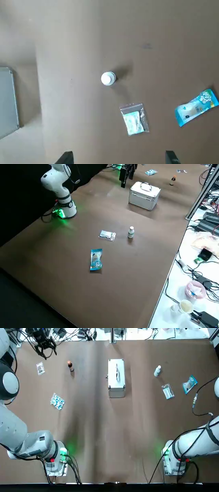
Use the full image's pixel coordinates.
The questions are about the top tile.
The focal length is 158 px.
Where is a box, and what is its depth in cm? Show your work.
Position in the image: (7, 103)
Edge pixels: (9, 67), (9, 134)
Apparent size = 134 − 67 = 67 px
Real size ≈ 24.8 cm
Depth = focal length × real size / apparent size = 158 × 24.8 / 67 = 58.5 cm
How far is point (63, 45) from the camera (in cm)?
57.5
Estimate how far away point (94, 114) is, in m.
0.624
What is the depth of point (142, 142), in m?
0.644
